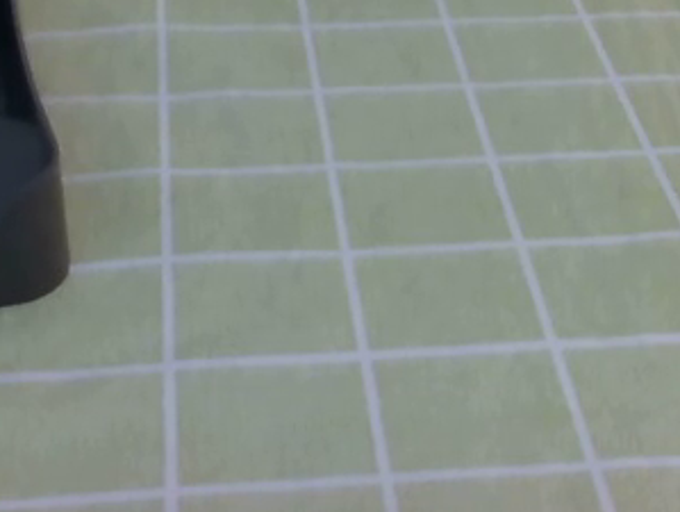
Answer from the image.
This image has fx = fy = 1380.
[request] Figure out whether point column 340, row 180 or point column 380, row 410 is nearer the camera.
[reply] point column 380, row 410
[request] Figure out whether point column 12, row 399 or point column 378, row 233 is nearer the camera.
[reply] point column 12, row 399
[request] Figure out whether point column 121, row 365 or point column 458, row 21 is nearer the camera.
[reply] point column 121, row 365
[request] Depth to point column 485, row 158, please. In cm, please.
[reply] approximately 42 cm
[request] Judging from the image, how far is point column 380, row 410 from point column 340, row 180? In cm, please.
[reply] approximately 9 cm
